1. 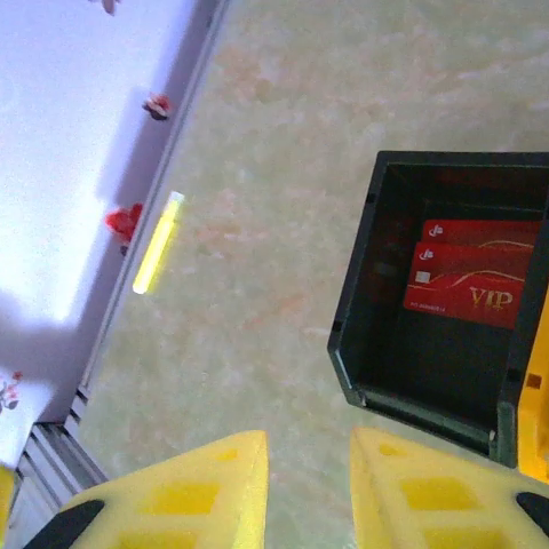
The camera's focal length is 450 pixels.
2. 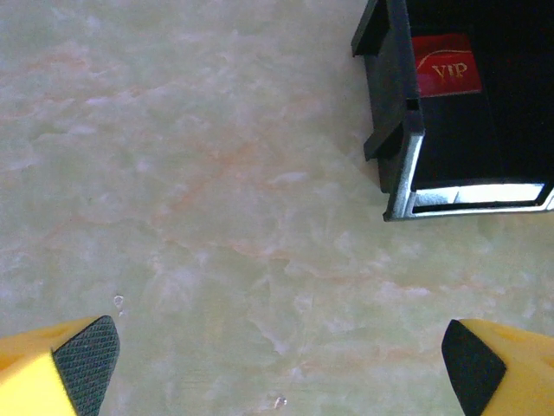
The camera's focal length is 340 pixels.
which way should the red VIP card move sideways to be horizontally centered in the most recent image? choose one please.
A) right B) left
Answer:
B
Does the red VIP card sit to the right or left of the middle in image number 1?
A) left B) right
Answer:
B
